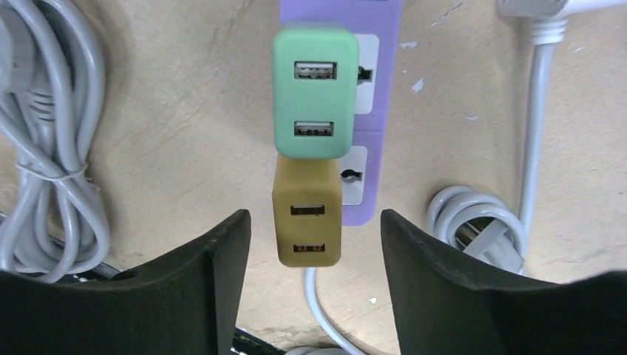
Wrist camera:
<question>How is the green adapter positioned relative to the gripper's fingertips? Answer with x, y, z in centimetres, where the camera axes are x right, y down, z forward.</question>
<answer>0.1, -5.3, -5.9</answer>
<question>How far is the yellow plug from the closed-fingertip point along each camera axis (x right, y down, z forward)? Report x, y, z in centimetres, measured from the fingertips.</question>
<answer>-0.2, -1.5, -3.8</answer>
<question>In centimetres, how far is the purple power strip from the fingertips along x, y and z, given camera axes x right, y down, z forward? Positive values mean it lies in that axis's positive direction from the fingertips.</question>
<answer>2.1, -8.1, -2.3</answer>
